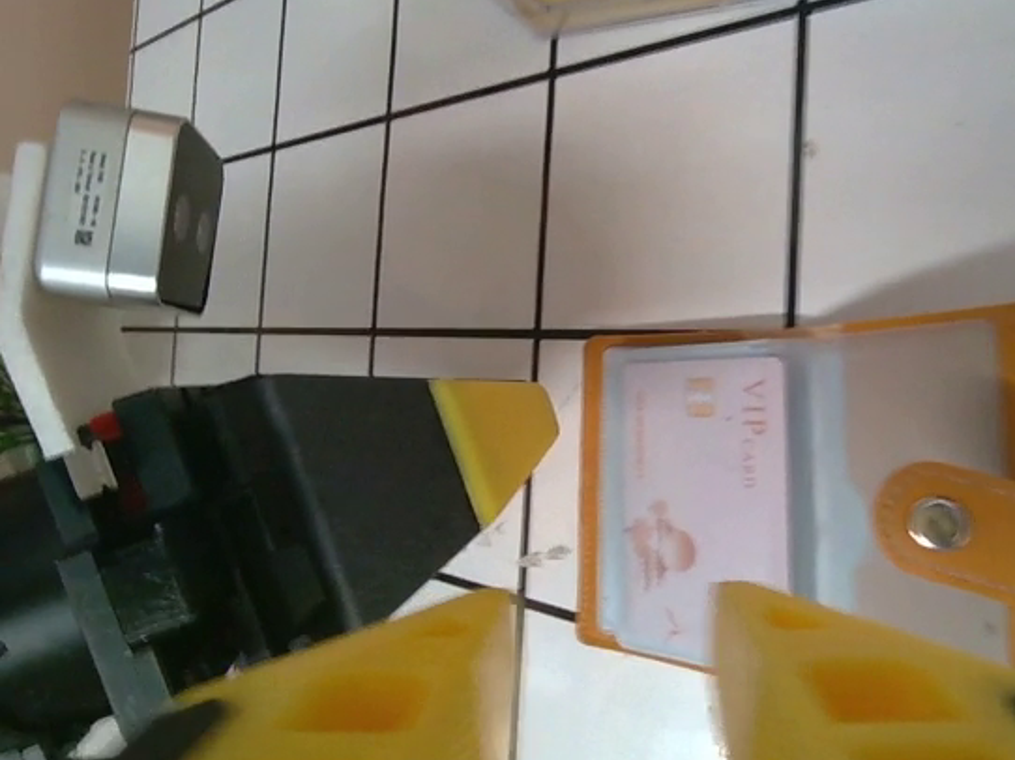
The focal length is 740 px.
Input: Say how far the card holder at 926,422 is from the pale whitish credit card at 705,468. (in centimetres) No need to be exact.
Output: 6 cm
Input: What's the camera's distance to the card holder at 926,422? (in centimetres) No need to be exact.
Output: 19 cm
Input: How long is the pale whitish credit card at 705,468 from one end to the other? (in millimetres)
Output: 90 mm
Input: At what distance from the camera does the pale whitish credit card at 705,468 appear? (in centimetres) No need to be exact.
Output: 22 cm
